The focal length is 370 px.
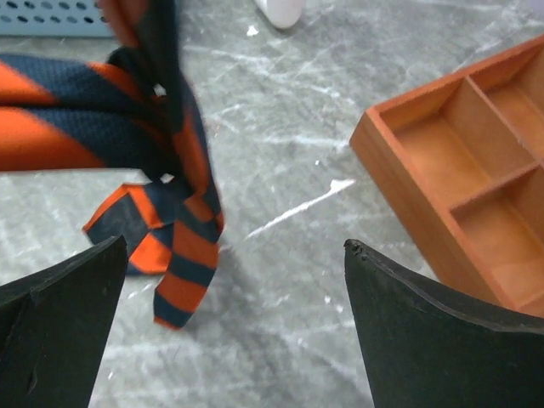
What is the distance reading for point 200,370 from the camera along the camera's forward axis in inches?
9.70

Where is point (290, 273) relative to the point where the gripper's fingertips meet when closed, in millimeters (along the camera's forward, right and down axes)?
(127, 29, 33)

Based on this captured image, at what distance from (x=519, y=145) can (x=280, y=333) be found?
0.217 metres

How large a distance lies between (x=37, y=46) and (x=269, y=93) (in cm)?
22.6

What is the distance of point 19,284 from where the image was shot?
9.3cm

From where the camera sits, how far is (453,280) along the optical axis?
10.50 inches

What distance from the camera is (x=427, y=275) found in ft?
0.930

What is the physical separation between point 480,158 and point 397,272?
0.251 metres

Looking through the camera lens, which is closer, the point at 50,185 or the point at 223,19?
the point at 50,185

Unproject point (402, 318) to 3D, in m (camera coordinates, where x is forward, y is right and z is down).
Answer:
(0.096, 0.033, 0.029)

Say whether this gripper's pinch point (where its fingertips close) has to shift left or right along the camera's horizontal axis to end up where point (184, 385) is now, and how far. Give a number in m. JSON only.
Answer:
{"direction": "left", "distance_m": 0.042}

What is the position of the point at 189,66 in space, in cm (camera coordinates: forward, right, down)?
(33.7, -7.7, -12.7)

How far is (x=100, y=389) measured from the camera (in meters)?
0.237

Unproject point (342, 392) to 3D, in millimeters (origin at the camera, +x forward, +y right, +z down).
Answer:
(249, 46, 126)

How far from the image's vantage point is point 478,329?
0.066 metres

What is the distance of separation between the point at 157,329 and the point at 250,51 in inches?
10.16

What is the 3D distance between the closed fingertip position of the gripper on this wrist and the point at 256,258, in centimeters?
13.1

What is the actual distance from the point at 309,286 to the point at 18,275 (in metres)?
0.215

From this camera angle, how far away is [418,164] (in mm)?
312

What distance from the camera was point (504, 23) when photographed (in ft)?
1.255

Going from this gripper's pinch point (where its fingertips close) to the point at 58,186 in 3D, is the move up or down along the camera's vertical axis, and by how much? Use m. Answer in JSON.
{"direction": "up", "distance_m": 0.032}

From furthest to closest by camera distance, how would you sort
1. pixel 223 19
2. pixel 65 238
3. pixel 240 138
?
pixel 223 19 > pixel 240 138 > pixel 65 238

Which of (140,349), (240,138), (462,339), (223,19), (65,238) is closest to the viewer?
(462,339)

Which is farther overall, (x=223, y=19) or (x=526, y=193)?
(x=223, y=19)

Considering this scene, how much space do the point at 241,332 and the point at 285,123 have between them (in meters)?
0.175

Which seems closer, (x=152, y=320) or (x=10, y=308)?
(x=10, y=308)

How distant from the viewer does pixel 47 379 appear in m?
0.089
